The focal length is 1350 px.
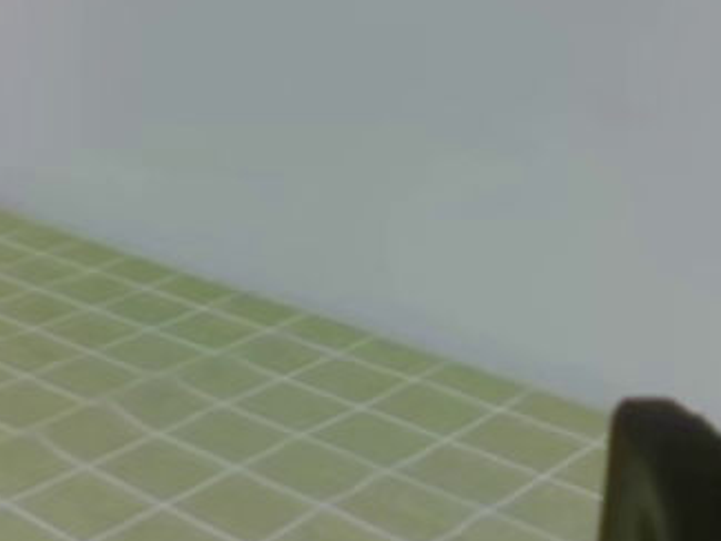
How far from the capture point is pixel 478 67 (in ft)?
2.014

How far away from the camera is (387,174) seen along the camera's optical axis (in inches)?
26.13

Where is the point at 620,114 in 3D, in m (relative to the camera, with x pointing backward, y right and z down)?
(-0.575, 0.108, -0.066)

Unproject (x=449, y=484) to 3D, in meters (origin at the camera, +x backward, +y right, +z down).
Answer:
(-0.539, 0.035, 0.084)

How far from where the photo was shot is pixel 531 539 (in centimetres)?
50.1

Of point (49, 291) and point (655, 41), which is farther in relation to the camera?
point (49, 291)

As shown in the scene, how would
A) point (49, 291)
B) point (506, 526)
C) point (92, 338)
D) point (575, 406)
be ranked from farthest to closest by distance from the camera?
point (49, 291), point (92, 338), point (575, 406), point (506, 526)

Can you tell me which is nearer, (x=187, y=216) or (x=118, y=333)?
(x=118, y=333)

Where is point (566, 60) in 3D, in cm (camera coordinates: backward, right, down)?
(-58.4, 8.8, -9.0)

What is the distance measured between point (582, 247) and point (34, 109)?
39.6 centimetres

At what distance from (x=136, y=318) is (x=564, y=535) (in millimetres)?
285

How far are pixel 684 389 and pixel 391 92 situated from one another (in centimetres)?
19.2

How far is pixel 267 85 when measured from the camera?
0.701m

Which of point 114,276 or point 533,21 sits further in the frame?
point 114,276

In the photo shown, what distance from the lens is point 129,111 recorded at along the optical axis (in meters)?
0.779

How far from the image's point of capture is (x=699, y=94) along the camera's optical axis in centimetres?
55.0

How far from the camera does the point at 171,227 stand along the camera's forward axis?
781 mm

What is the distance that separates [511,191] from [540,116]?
0.130 feet

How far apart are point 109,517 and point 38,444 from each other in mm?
72

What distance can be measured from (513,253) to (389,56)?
11.1 centimetres

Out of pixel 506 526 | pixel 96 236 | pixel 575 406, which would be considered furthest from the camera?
pixel 96 236

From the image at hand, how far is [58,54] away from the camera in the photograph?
808 millimetres

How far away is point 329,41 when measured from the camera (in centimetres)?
66.6
